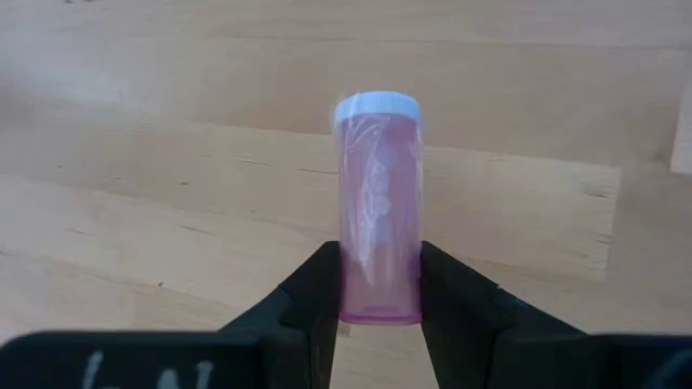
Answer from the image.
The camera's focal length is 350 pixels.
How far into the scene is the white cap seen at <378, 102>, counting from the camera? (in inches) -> 3.8 in
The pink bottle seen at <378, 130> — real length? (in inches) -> 2.5 in
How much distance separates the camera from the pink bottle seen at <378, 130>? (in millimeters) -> 97 mm
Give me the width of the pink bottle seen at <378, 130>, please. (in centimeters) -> 2.3 cm
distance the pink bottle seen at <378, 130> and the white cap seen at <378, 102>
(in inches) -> 0.3 in
